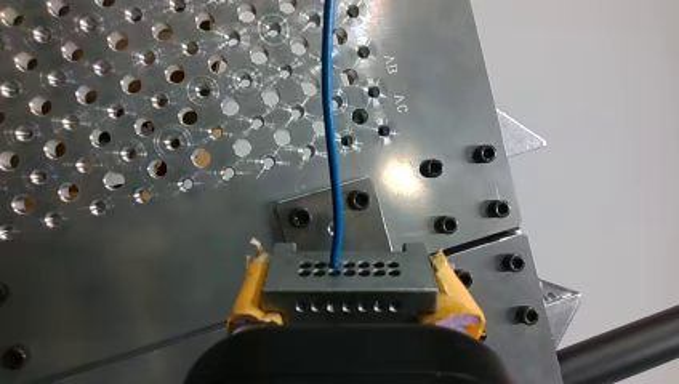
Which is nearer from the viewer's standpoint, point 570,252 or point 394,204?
point 394,204

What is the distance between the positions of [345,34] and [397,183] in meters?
0.078

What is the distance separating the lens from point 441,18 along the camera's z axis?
0.247m

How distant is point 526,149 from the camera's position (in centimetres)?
27.4

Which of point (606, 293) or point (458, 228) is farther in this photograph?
point (606, 293)

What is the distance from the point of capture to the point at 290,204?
0.764ft

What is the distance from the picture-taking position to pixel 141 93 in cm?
22.3

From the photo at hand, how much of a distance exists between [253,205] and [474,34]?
0.144m

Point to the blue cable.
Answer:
(337, 160)

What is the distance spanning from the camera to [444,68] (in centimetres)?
24.8

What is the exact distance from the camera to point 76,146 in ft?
0.718

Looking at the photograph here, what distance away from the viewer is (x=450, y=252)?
0.839 ft

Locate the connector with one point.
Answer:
(349, 277)

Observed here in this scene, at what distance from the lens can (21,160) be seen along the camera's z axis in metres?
0.215

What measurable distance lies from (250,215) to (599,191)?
0.704 ft

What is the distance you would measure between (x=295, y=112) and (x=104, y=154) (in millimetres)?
90

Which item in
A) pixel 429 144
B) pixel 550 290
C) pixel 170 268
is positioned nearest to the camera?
pixel 170 268

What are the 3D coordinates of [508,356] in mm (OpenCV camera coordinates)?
(90, 81, 261)

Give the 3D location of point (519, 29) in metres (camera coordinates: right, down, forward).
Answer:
(0.102, -0.101, 0.278)
